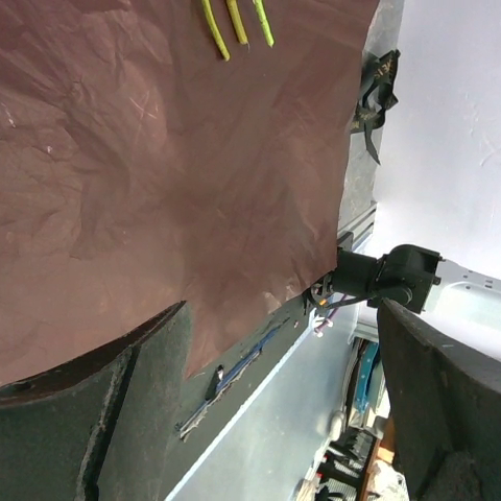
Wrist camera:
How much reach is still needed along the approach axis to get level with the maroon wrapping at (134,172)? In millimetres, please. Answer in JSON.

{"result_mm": 85}

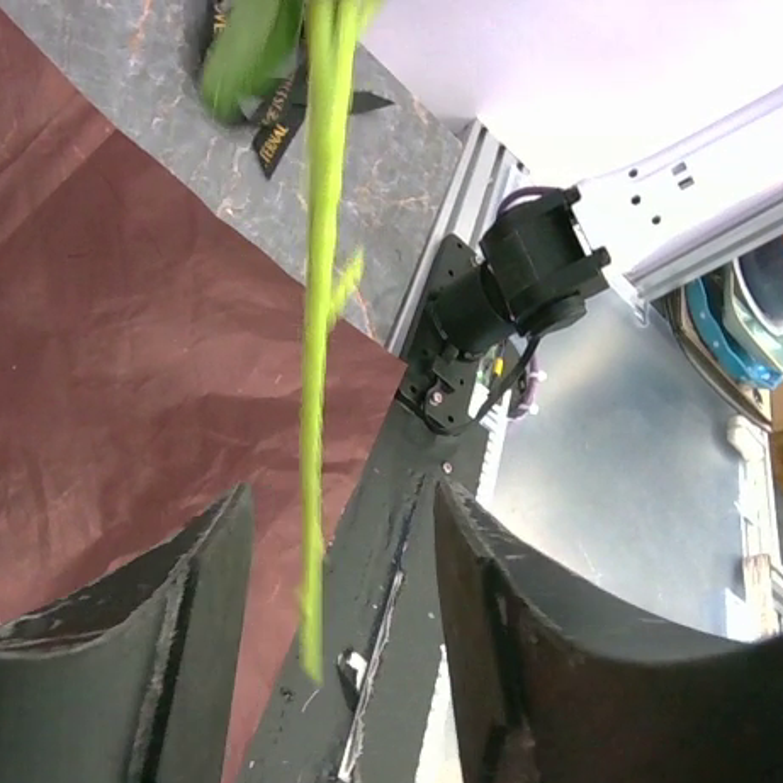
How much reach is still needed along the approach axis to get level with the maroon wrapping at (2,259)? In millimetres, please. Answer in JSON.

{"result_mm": 208}

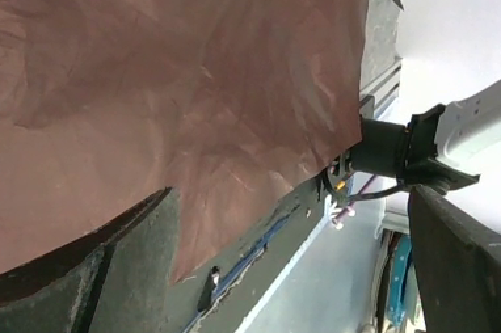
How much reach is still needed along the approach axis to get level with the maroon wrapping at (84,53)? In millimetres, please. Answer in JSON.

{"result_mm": 74}

